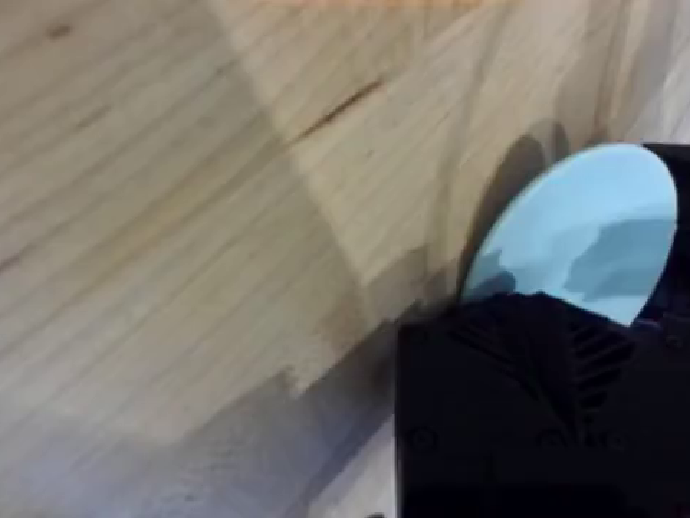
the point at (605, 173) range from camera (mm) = 183
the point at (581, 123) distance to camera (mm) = 239
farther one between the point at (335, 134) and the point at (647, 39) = point at (647, 39)
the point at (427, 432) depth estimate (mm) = 129
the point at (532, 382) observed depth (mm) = 142
